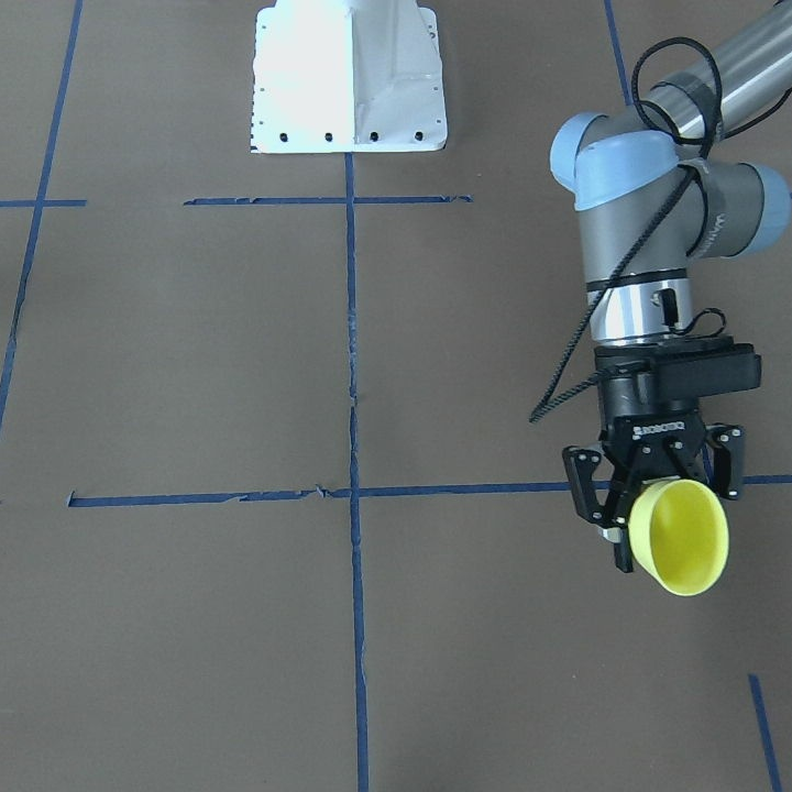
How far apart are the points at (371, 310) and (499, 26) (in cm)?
52.7
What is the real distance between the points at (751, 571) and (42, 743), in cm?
73.8
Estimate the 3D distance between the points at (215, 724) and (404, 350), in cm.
45.0
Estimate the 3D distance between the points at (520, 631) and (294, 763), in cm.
25.6
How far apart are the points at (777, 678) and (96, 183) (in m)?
0.987
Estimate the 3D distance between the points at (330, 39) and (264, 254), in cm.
27.9
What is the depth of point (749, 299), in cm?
96.1
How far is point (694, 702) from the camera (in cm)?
75.8
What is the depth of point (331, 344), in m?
0.909
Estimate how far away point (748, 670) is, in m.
0.775
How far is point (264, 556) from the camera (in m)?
0.805
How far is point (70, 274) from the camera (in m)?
0.928
